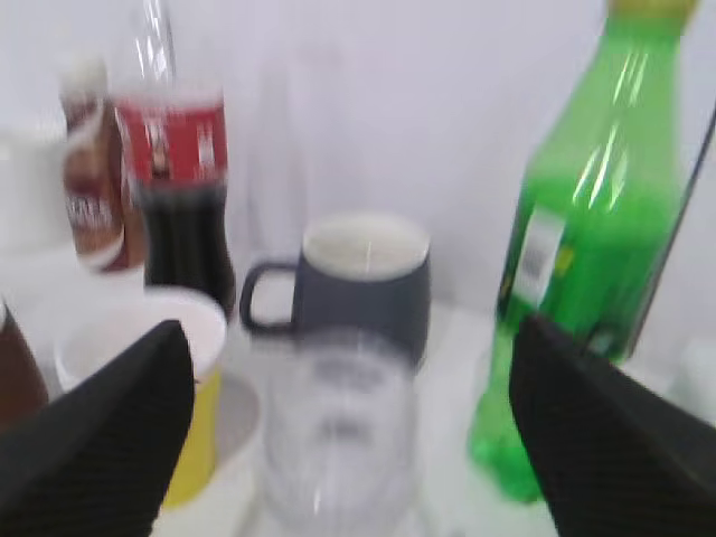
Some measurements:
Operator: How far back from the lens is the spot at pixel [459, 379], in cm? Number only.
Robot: 38.6
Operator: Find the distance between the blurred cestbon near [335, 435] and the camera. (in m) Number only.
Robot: 0.314
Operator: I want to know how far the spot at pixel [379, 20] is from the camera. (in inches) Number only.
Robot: 15.9
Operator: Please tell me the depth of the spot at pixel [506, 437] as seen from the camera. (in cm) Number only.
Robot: 28.7
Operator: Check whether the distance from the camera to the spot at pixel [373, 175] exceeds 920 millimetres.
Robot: no
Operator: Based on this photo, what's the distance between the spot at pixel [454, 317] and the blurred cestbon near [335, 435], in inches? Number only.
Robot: 7.0
